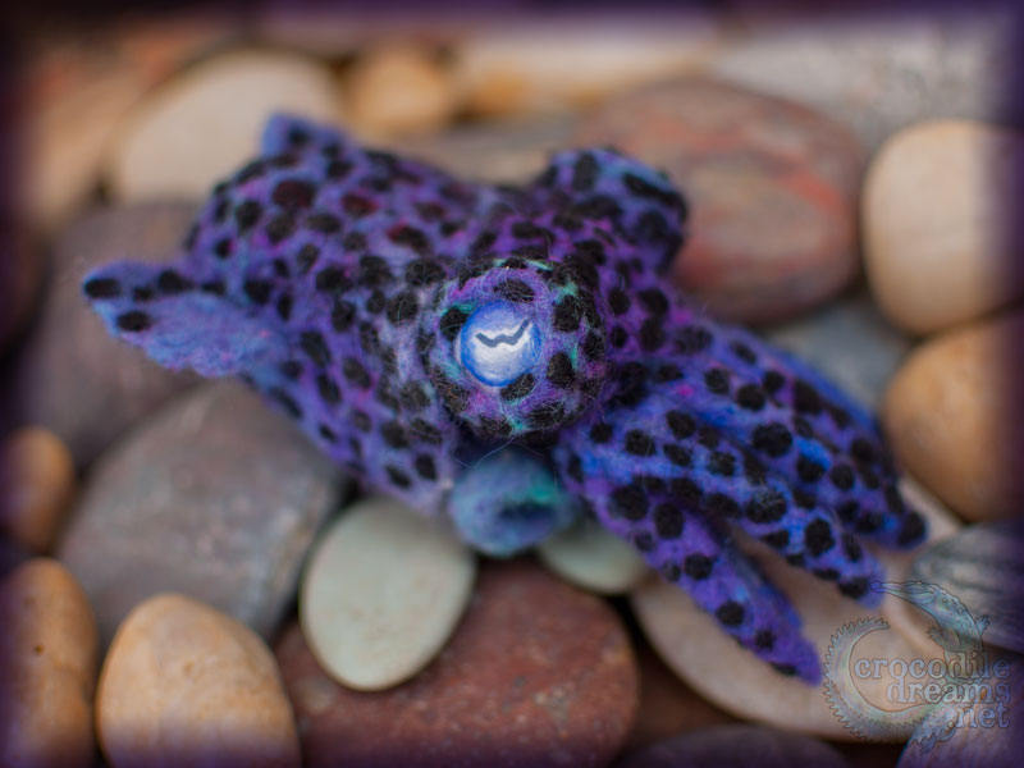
Operator: Of the dark speckled rock seen at (202,511) and the gray stone seen at (878,67), which one is farther from the camera?
Robot: The gray stone
Operator: Give me the depth of the orange-tinted rock seen at (746,191). I need it in centimetres.
Robot: Approximately 19.3 cm
Operator: From where the camera sits, does the point at (28,210) lie nearer than the pebble seen at (755,676)? Write 1 for yes and 0 for no.
Robot: 0
Operator: How far is the point at (224,59) from me, looking through this camera? I need it in centimetres.
Robot: Approximately 24.5 cm
Operator: Report the point-to-point distance between the pebble seen at (755,676) and the dark speckled rock seen at (202,511). I need it in centimetres.
Robot: Approximately 7.7 cm
